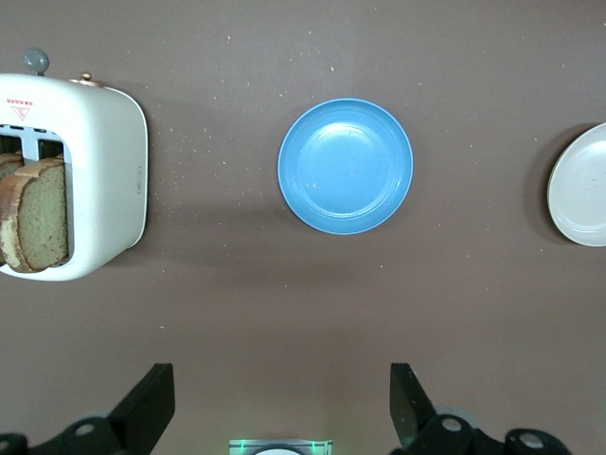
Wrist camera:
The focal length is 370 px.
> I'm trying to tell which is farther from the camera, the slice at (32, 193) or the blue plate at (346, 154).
The blue plate, by depth.
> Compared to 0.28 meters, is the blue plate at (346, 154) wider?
no
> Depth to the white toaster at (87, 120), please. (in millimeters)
About 380 millimeters from the camera.
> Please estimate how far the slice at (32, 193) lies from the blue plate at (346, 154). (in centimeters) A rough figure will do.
Approximately 39 centimeters.
